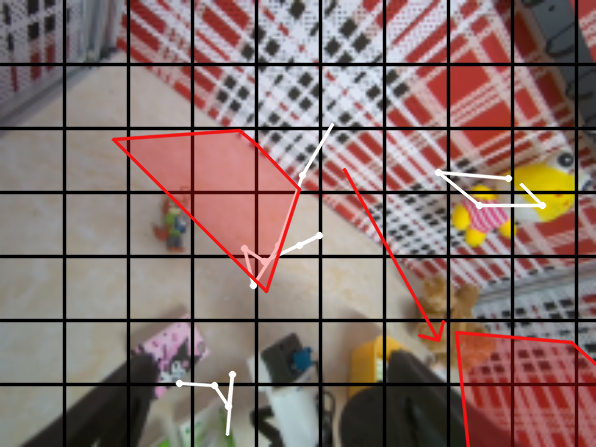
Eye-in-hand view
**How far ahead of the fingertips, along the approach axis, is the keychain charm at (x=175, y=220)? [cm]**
about 26.1 cm

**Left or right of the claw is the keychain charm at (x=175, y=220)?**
left

